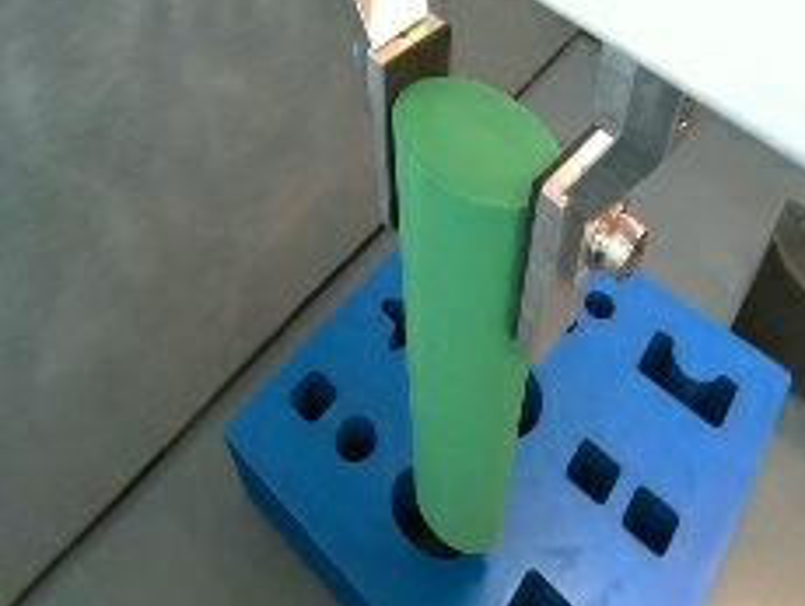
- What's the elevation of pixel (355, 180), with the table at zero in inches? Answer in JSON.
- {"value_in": 1.2}
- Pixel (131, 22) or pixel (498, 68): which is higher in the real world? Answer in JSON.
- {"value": "pixel (131, 22)"}
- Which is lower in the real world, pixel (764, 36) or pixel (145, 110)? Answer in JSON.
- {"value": "pixel (145, 110)"}
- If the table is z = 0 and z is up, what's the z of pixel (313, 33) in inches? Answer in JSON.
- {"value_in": 3.7}
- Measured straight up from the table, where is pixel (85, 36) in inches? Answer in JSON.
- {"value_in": 5.3}
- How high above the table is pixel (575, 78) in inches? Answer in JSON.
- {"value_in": 0.0}
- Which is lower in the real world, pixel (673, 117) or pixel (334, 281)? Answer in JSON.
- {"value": "pixel (334, 281)"}
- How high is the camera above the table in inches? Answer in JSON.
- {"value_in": 11.5}
